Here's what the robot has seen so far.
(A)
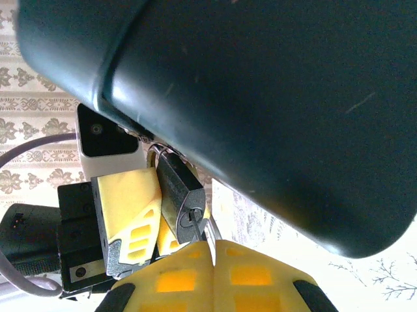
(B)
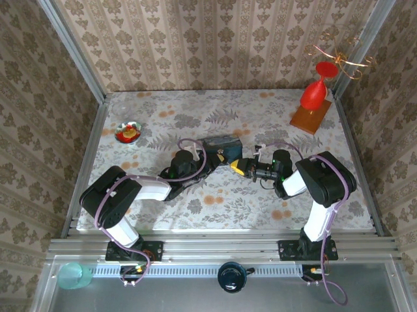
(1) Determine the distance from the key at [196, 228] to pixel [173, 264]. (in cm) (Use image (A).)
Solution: 3.6
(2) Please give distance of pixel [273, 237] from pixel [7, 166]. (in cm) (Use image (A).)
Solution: 75.8
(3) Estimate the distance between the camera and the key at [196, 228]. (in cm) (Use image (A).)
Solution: 10.8
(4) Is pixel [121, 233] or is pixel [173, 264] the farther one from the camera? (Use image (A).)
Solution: pixel [121, 233]
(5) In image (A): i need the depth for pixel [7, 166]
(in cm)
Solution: 69.3
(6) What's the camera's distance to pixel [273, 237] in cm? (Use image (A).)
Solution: 27.7
